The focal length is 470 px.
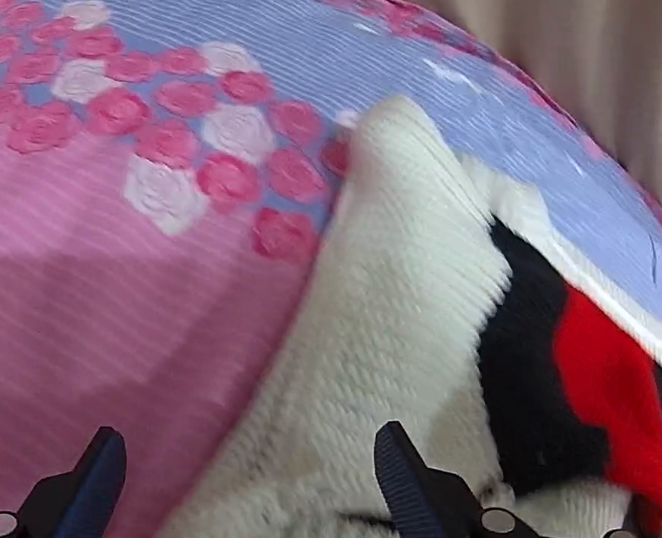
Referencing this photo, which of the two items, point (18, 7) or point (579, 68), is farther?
point (579, 68)

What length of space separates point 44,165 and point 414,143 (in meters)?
0.18

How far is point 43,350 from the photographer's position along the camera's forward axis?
141mm

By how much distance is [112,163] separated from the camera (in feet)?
0.63

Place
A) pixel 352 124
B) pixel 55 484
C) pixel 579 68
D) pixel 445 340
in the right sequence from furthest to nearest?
pixel 579 68
pixel 352 124
pixel 445 340
pixel 55 484

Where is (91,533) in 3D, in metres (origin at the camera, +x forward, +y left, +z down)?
(0.076, 0.047, 0.054)

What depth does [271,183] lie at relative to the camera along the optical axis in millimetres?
220

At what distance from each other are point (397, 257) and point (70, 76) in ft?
0.63

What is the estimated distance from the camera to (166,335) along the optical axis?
16.4 centimetres

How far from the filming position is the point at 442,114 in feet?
1.03

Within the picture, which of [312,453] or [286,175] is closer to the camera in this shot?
[312,453]

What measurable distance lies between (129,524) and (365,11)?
417mm

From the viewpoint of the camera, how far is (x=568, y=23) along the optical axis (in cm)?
38.1

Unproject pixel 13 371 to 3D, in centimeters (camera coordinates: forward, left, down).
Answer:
(13.2, 10.9, 3.4)

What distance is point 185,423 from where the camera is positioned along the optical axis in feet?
0.49

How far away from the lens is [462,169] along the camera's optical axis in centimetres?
26.6

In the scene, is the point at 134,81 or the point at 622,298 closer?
the point at 134,81

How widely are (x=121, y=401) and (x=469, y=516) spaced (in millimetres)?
119

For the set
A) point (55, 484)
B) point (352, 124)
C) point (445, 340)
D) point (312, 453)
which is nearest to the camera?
point (55, 484)

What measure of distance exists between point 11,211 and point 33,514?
143mm

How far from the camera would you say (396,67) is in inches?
12.65

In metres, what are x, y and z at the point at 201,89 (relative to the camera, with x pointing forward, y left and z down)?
(0.235, 0.066, -0.099)

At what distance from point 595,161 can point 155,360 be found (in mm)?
451
